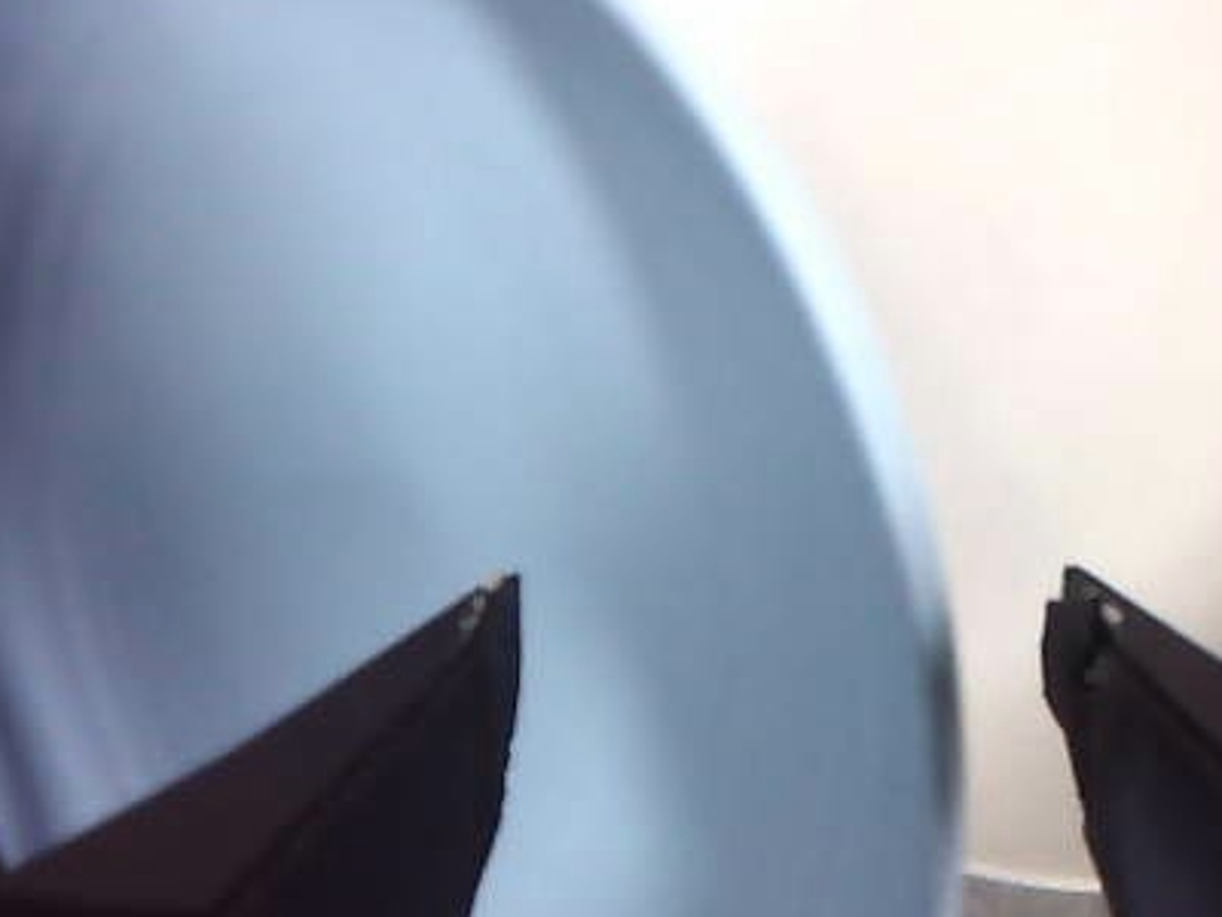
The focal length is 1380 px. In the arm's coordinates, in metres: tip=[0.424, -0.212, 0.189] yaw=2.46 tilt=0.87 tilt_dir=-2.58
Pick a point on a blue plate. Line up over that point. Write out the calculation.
Blue plate: pixel (316, 276)
Going straight down, the gripper lands at: (675, 698)
Error right in the image: about -0.048 m
Error up in the image: about 0.059 m
Image right, in the arm's axes = (cos(yaw), sin(yaw)) = (cos(2.46), sin(2.46)) = (-0.777, 0.630)
Image up, in the arm's axes = (-sin(yaw), cos(yaw)) = (-0.630, -0.777)
Move = error right * image right + error up * image up = -0.048 * (-0.777, 0.630) + 0.059 * (-0.630, -0.777) = (0.000, -0.076) m
Target = tip + move = (0.424, -0.212) + (0.000, -0.076) = (0.424, -0.288) m
Length of the move = sqrt(0.000^2 + (-0.076)^2) = 0.076 m
Already lined up (within 0.02 m)? 0.076 >= 0.02, so no
